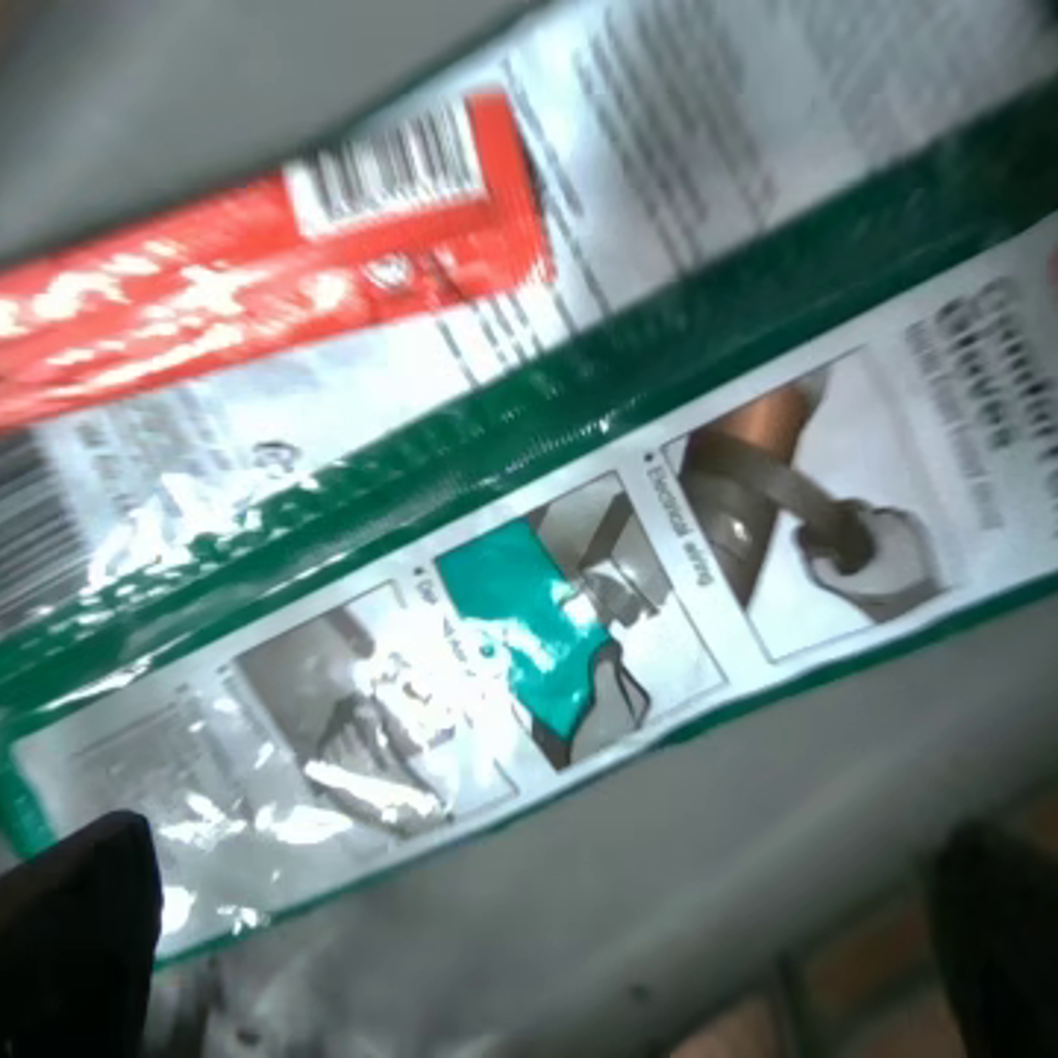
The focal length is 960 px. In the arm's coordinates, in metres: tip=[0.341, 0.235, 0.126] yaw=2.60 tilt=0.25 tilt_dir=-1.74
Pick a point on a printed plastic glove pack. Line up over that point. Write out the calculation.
Printed plastic glove pack: pixel (977, 298)
Going straight down, the gripper lands at: (577, 603)
Offset right in the picture ≈ 0.067 m
Offset up in the picture ≈ 0.058 m
Picture right, in the arm's axes = (cos(yaw), sin(yaw)) = (cos(2.60), sin(2.60)) = (-0.857, 0.516)
Picture up, in the arm's axes = (-sin(yaw), cos(yaw)) = (-0.516, -0.857)
Move = offset right * picture right + offset up * picture up = 0.067 * (-0.857, 0.516) + 0.058 * (-0.516, -0.857) = (-0.087, -0.015) m
New position = tip + move = (0.341, 0.235) + (-0.087, -0.015) = (0.254, 0.220) m
Length of the move = sqrt((-0.087)^2 + (-0.015)^2) = 0.088 m
Lined up before moving (within 0.02 m)? 0.088 >= 0.02, so no
